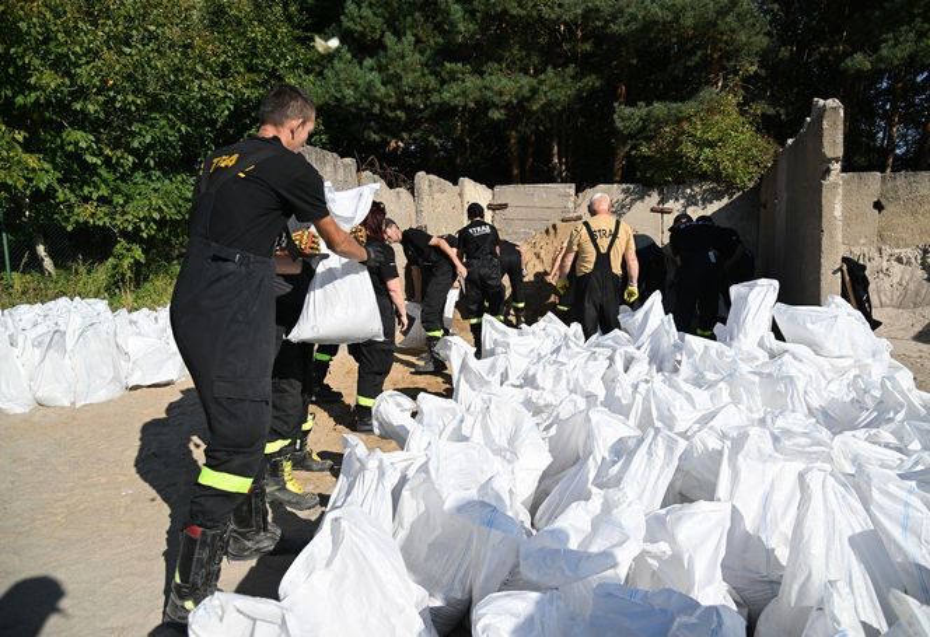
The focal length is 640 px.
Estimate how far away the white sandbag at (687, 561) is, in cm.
169.4
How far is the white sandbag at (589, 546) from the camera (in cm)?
167.3
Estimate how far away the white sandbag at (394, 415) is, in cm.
300.2
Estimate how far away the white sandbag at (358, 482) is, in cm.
201.2
